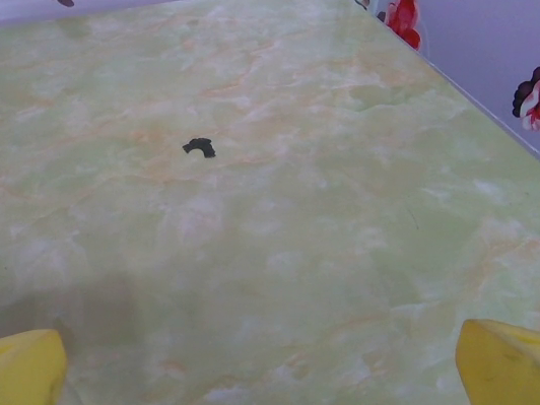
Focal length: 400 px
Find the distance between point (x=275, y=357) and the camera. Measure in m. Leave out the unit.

0.161

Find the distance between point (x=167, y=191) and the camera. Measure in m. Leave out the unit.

0.217

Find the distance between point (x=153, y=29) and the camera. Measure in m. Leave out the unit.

0.341

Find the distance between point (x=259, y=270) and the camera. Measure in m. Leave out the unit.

0.186

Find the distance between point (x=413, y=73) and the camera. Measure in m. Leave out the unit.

0.298

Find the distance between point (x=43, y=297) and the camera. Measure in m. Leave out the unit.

0.175

